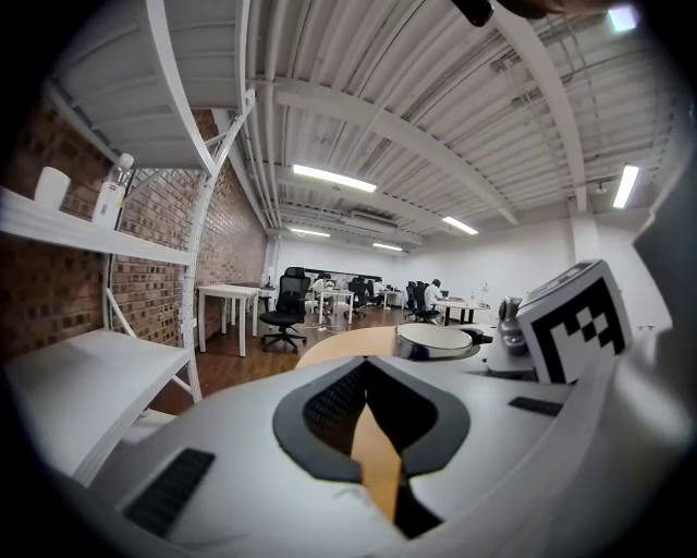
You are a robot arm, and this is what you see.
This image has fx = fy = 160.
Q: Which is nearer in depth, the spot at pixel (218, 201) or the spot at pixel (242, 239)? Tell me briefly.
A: The closer one is the spot at pixel (218, 201).
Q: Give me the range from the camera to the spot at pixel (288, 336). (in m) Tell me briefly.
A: It's 2.12 m away.
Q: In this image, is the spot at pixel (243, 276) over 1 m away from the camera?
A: Yep.
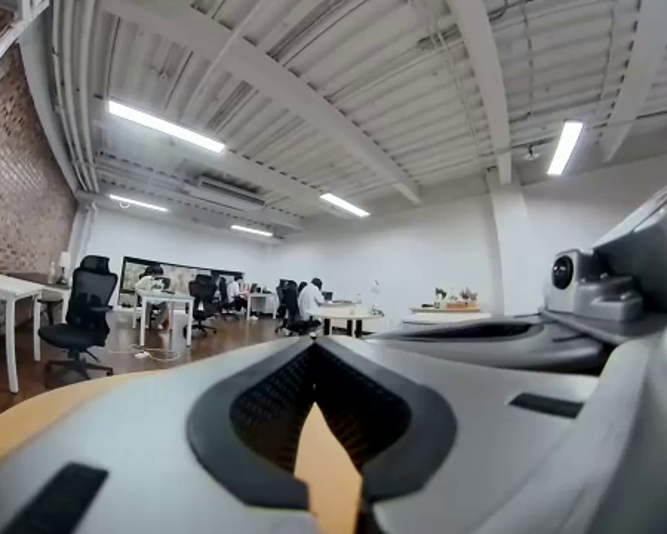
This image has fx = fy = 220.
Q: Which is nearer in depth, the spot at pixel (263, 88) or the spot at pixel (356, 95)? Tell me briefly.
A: The closer one is the spot at pixel (263, 88).
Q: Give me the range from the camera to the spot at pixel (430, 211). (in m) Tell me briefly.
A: It's 4.16 m away.
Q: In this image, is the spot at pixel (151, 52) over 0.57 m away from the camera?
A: Yep.
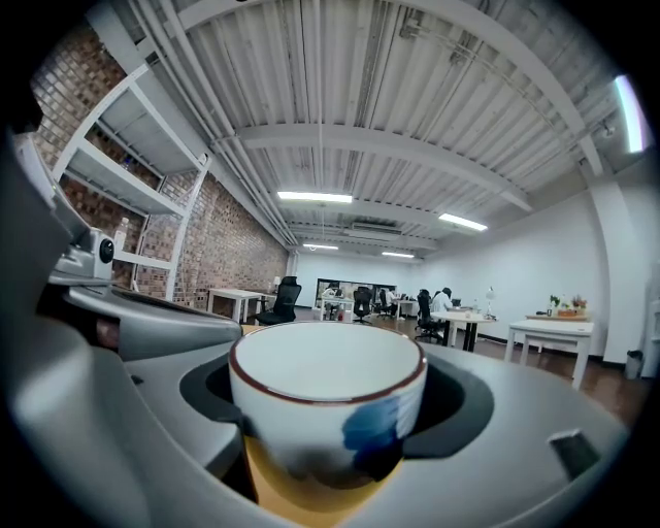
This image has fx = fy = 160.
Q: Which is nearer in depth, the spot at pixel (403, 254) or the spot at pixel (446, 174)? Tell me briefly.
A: The closer one is the spot at pixel (446, 174).
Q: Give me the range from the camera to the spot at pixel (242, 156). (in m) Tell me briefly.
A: It's 1.64 m away.
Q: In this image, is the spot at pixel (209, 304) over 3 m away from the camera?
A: Nope.
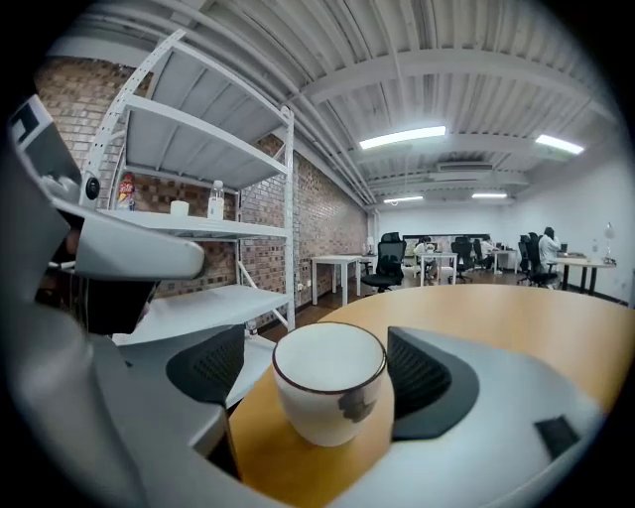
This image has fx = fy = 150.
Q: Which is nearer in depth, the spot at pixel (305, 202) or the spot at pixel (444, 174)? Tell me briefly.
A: The closer one is the spot at pixel (305, 202).
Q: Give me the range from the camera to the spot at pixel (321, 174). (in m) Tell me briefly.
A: It's 2.60 m away.
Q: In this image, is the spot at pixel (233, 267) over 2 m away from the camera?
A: Nope.
